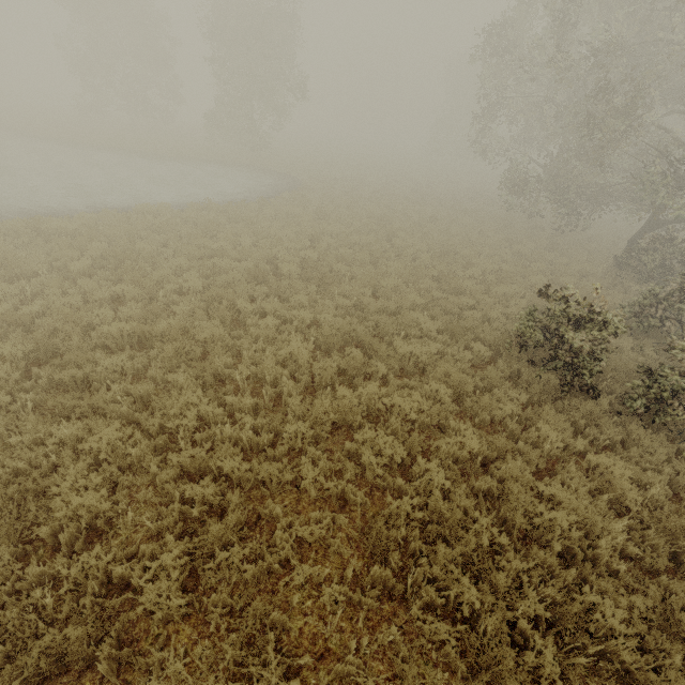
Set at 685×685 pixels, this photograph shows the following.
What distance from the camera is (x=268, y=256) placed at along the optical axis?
1224 cm

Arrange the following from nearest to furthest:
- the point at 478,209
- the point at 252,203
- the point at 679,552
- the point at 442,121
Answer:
1. the point at 679,552
2. the point at 252,203
3. the point at 478,209
4. the point at 442,121

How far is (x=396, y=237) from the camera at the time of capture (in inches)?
639

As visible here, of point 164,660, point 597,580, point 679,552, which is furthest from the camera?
point 679,552

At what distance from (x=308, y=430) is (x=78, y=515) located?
10.6 ft

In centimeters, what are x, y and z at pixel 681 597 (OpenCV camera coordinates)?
(444, 335, 449)

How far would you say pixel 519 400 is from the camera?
7.48 metres

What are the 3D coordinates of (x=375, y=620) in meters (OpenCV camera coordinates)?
(0.39, 3.32, 4.10)

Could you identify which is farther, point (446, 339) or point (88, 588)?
point (446, 339)

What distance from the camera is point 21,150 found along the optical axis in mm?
22516

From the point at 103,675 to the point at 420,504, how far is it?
13.4ft

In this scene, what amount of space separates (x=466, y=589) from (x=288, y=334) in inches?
244

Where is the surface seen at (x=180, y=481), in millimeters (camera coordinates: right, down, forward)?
(-2306, 1971, 4871)

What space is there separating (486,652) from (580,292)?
1293cm

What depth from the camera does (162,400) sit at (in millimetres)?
5820

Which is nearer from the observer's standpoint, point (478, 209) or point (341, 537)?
point (341, 537)

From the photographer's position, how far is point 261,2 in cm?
2559

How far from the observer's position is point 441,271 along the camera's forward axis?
43.3 ft

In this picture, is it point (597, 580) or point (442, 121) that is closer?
point (597, 580)

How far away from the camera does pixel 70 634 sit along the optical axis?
319 centimetres

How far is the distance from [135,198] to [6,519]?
677 inches

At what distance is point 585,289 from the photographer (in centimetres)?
1280
